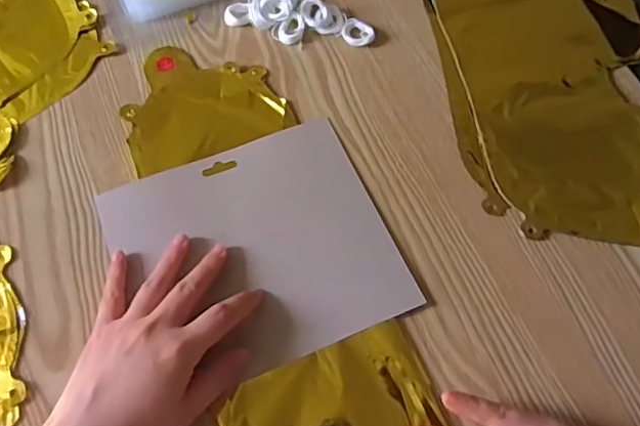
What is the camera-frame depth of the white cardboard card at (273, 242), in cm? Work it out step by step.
Edge pixels: (110, 253), (348, 155)
Physical size across the line of sight ≈ 18.7 cm
Apparent size = √((348 - 110)² + (253 - 155)²) = 257 px
Focal length ≈ 570 px
Depth = focal length · physical size / apparent size = 570 · 18.7 / 257 = 41.5 cm
